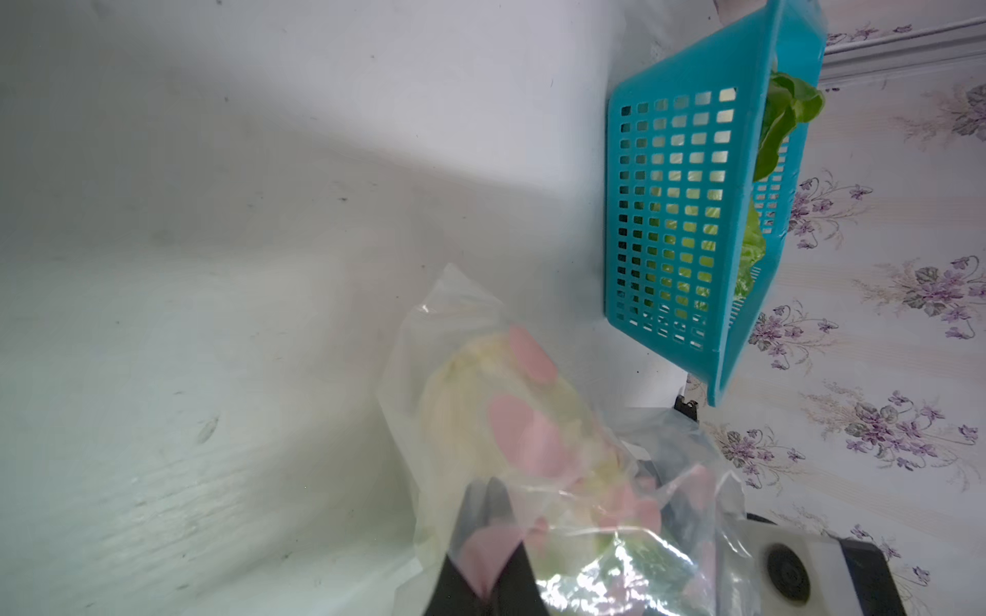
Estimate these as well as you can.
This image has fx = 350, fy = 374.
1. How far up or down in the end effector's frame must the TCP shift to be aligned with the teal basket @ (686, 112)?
0.091 m up.
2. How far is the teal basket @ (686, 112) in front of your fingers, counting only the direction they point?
About 0.186 m.
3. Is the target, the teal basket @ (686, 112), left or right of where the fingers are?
Right.
